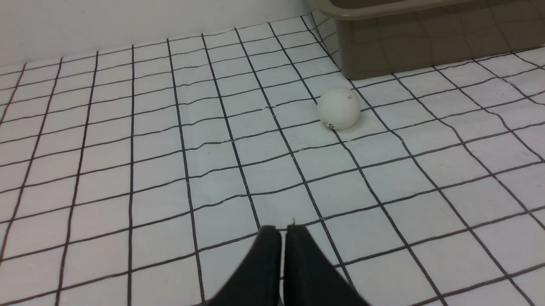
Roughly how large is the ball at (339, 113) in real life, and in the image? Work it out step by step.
Actual size: about 4.0 cm
Opposite edges: (334, 87), (343, 129)
Apparent size = sqrt((343 - 334)^2 + (129 - 87)^2) = 43 px
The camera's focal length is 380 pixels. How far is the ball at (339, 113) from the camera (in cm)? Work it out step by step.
Distance from the camera = focal length * actual size / apparent size = 380 * 4.0 / 43 = 35.3 cm
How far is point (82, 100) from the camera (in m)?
0.45
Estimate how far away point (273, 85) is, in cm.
44.5
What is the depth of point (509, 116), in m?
0.37
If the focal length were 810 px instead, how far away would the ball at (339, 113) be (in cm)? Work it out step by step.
Distance from the camera = focal length * actual size / apparent size = 810 * 4.0 / 43 = 75.3 cm
